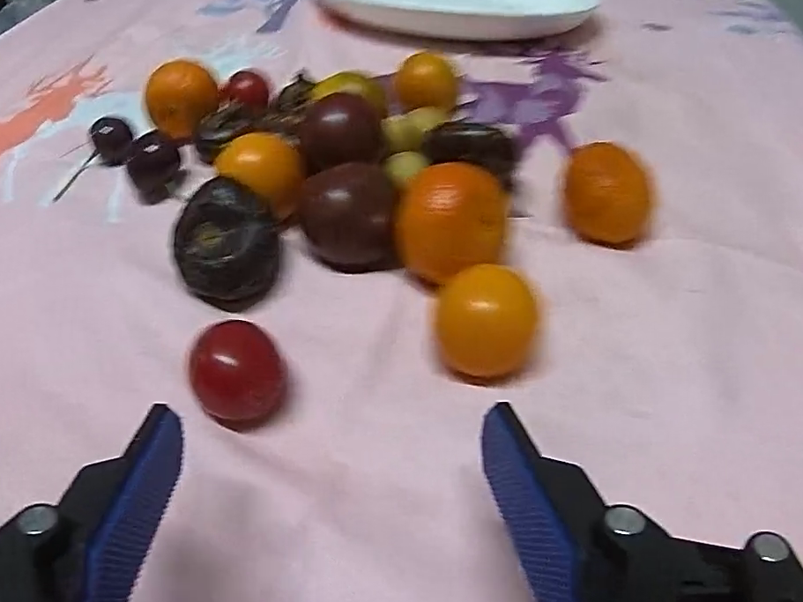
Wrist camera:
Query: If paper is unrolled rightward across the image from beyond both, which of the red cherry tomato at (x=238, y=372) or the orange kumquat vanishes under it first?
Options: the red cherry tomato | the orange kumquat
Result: the red cherry tomato
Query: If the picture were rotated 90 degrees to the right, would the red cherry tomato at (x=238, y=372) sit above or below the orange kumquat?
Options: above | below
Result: above
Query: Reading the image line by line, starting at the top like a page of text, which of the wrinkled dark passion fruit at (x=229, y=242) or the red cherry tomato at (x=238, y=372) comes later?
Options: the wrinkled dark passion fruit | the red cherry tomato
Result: the red cherry tomato
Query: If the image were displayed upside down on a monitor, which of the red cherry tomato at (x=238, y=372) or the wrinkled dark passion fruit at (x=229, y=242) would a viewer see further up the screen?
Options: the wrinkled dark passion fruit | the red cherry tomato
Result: the red cherry tomato
